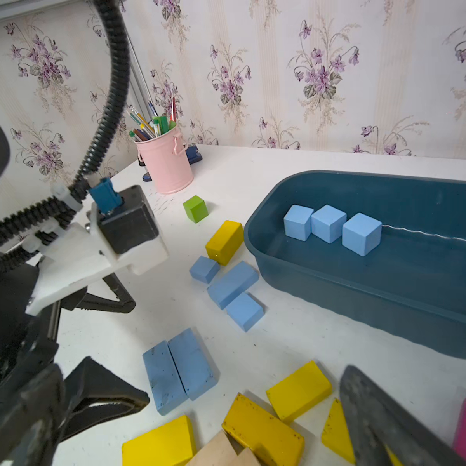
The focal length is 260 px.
<question>Which way would a fan aimed from the oblong blue brick near 197,376 at the small blue cube near 362,228 push the air, left or right as seen by the camera?</question>
<answer>Right.</answer>
<question>If pixels are streamed from the bottom row upward, does the oblong blue brick near 197,376 arrive after the small blue cube near 362,228?</question>
<answer>No.</answer>
<question>Taking error as where the robot ended minus where it should be, in image x increasing rightward: if it should be at the small blue cube near 362,228 but ended at the oblong blue brick near 197,376, is the error negative or positive?</question>
<answer>Negative.</answer>
<question>Which is safer from a crop that removes the bottom part of the photo, the oblong blue brick near 197,376 or the small blue cube near 362,228?</question>
<answer>The small blue cube.</answer>
